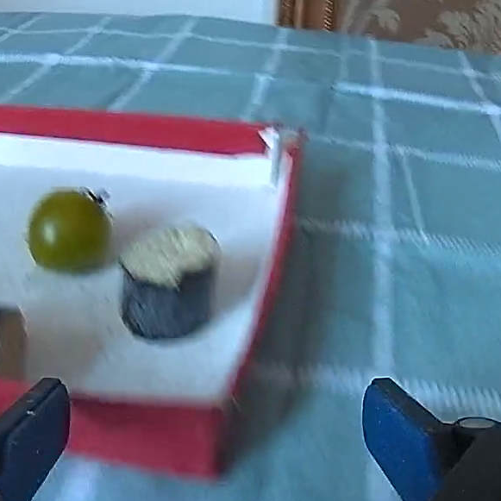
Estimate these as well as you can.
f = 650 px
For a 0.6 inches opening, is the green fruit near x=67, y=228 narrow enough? no
